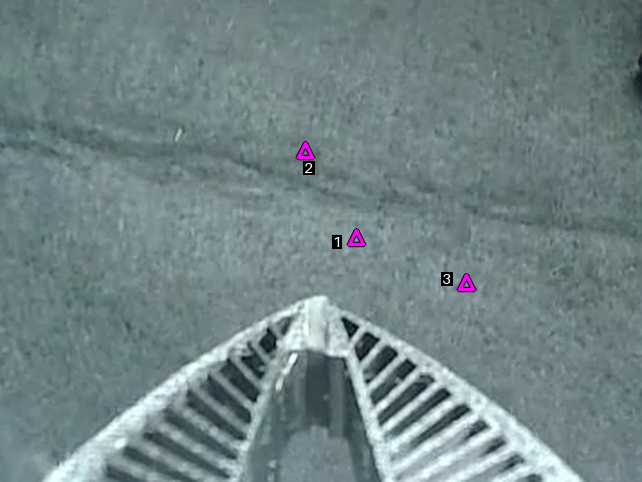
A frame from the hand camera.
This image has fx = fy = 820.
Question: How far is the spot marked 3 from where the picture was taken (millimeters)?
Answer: Depth: 188 mm.

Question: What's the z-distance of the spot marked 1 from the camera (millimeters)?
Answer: It's roughly 190 mm from the lens.

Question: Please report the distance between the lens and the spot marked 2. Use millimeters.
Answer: Estimated at 198 mm.

